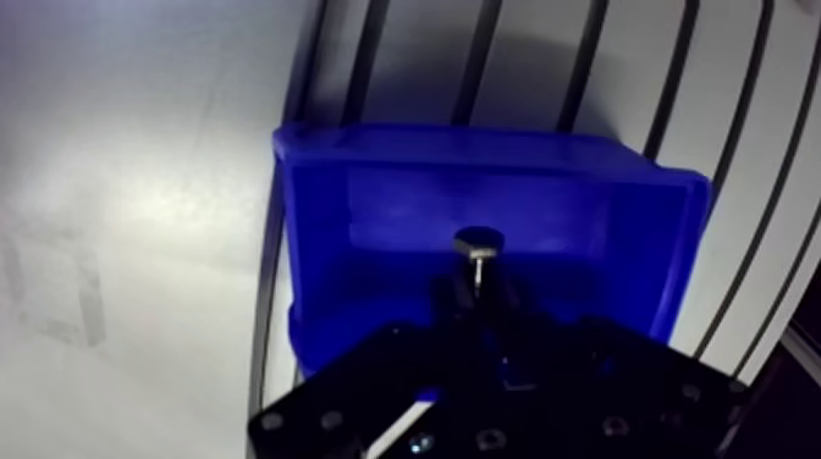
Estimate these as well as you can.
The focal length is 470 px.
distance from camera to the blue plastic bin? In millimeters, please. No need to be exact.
229
